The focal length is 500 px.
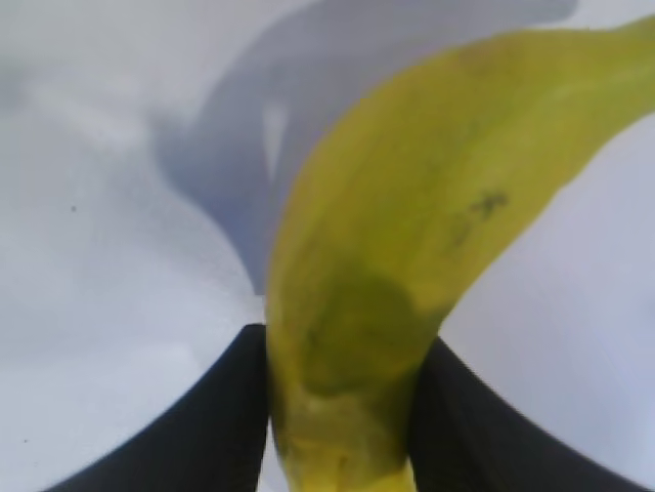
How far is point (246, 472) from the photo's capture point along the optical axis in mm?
92

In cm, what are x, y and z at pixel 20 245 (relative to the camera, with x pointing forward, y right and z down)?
(12.0, -7.2, 0.4)

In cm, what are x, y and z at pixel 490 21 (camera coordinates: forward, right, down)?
(11.3, 3.6, -4.6)

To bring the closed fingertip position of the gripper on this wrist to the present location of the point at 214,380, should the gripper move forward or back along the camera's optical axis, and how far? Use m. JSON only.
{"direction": "back", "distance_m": 0.029}

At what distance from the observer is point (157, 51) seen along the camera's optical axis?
0.105 meters

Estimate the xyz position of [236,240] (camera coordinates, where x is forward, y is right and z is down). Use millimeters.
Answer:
(129, -23, 3)

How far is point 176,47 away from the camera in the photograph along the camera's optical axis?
0.105m

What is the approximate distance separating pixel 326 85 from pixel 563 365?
4.92 inches

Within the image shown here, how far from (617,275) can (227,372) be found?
0.408 ft

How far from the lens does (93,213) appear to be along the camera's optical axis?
11.9cm

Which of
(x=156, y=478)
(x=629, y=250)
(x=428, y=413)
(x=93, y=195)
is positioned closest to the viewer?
(x=156, y=478)

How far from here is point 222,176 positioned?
4.73 inches

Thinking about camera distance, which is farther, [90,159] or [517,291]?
[517,291]

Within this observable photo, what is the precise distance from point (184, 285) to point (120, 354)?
1.11 inches

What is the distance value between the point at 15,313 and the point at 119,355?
0.028 metres

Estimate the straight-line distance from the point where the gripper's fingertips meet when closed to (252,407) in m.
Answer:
0.030

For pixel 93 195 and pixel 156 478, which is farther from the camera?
pixel 93 195

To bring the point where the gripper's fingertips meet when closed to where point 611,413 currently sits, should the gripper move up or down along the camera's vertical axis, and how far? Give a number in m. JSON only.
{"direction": "down", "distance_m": 0.036}

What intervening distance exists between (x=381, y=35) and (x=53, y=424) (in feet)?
0.455

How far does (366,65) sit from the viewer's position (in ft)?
0.371

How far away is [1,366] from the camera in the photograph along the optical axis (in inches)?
5.30

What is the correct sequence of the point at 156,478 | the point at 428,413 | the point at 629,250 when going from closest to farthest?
the point at 156,478 < the point at 428,413 < the point at 629,250

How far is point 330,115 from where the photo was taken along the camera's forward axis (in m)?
0.117

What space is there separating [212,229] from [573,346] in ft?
0.405

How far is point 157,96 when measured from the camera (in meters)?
0.109

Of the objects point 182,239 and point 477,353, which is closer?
point 182,239

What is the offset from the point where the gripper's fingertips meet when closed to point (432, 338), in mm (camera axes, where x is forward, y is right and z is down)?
(-13, 20, -8)
